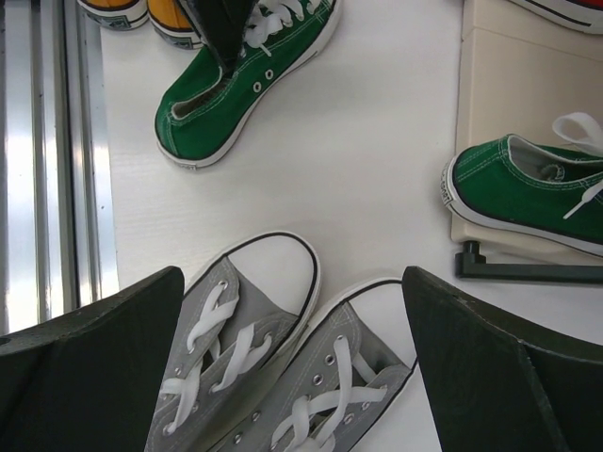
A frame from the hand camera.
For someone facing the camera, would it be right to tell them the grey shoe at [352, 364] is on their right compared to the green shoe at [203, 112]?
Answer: No
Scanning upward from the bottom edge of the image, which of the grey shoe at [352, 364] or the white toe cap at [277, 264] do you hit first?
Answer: The grey shoe
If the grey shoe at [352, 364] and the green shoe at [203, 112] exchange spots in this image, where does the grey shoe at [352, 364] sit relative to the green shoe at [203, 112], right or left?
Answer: Left
